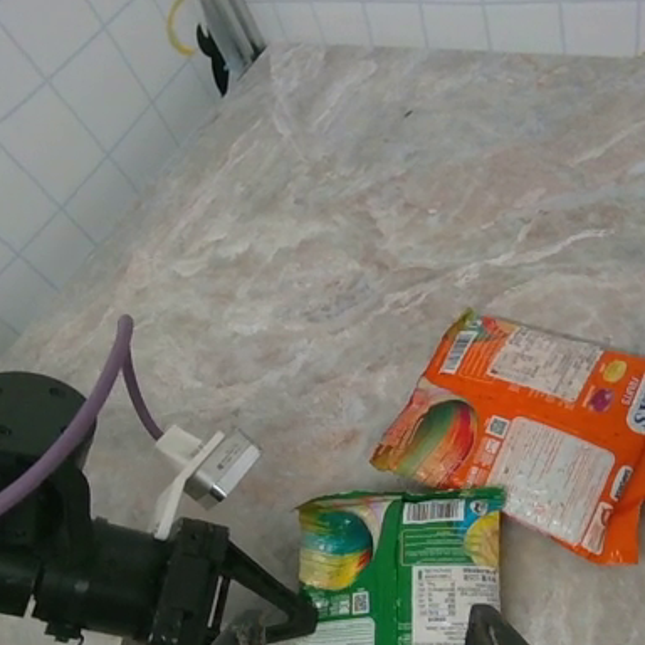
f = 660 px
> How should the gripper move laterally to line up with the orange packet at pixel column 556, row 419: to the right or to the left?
right
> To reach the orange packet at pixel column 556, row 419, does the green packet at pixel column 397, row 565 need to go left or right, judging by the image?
right
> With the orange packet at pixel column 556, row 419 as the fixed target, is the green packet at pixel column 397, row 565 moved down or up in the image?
up
